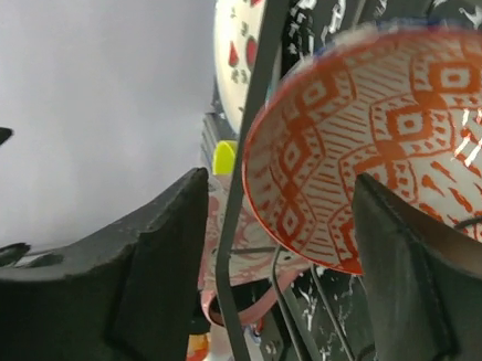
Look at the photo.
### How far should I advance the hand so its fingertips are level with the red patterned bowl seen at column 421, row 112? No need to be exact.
about 4 cm

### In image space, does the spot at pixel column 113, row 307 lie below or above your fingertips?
below

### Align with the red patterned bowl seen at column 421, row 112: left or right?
right

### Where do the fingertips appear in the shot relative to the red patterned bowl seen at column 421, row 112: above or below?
below

